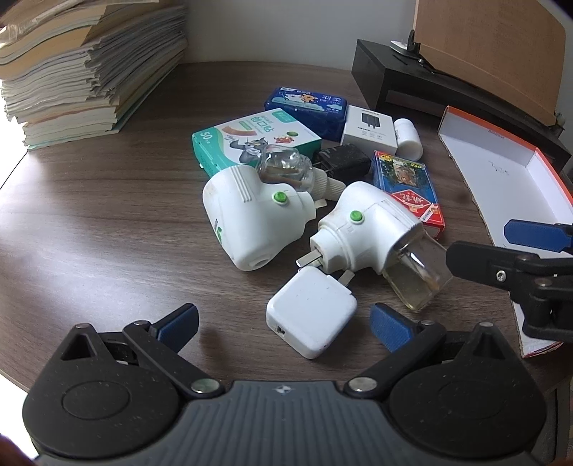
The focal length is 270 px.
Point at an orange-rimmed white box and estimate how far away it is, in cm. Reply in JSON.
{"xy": [510, 180], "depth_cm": 28.3}
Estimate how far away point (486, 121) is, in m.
0.286
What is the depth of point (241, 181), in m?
0.154
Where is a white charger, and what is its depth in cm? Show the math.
Location: (309, 311)
Opposite edges: (284, 340), (336, 279)
Span in pixels = sqrt((336 - 284)^2 + (340 - 279)^2) = 80 px
Physical span ≈ 4.5 cm
Distance = focal length * physical span / span in pixels = 270 * 4.5 / 80 = 15.2 cm
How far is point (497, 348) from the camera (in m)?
0.066
